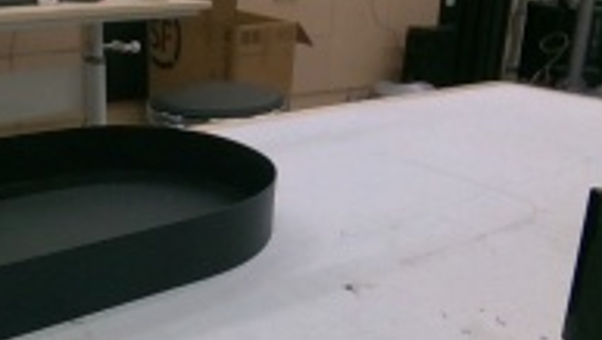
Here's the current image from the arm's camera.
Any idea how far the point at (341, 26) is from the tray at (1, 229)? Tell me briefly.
Straight line: 3.22 metres.
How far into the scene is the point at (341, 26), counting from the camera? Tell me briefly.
Estimated at 3.44 metres.
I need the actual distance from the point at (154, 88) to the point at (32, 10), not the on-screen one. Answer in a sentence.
That's roughly 1.26 metres.
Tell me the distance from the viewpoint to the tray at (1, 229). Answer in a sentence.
It's roughly 0.32 metres from the lens.
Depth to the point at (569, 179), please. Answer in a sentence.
The point at (569, 179) sits about 0.46 metres away.
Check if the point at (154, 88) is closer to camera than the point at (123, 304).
No
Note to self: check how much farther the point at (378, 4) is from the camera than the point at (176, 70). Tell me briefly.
Roughly 0.97 metres.
